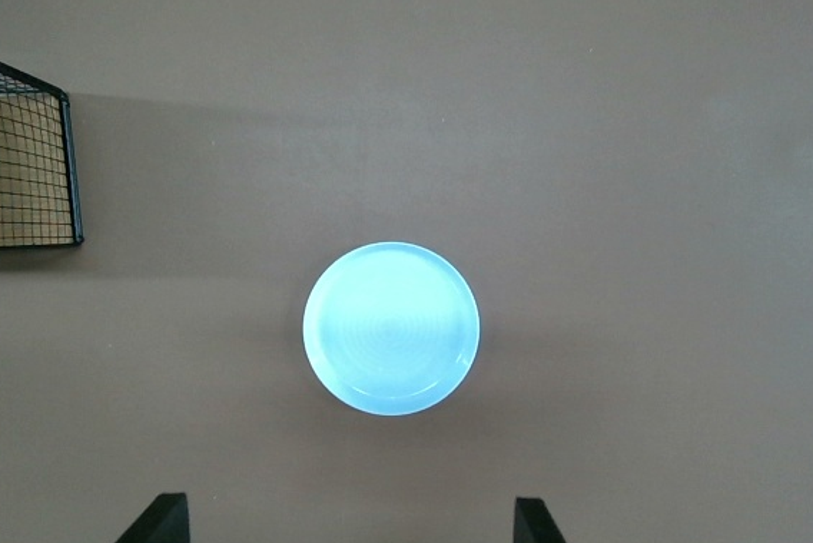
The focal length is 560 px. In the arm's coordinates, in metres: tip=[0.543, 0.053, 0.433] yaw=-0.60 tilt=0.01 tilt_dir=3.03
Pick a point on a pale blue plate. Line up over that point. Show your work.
Pale blue plate: pixel (392, 317)
Going straight down, the gripper lands at: (384, 315)
Offset right in the image ≈ 0.009 m
Offset up in the image ≈ -0.002 m
Image right, in the arm's axes = (cos(yaw), sin(yaw)) = (cos(-0.60), sin(-0.60)) = (0.825, -0.565)
Image up, in the arm's axes = (-sin(yaw), cos(yaw)) = (0.565, 0.825)
Move = offset right × image right + offset up × image up = 0.009 × (0.825, -0.565) + (-0.002) × (0.565, 0.825) = (0.006, -0.007) m
Target = tip + move = (0.543, 0.053) + (0.006, -0.007) = (0.549, 0.046) m
Length of the move = √(0.006² + (-0.007)²) = 0.009 m
Lined up already (within 0.02 m)? 0.009 < 0.02, so yes
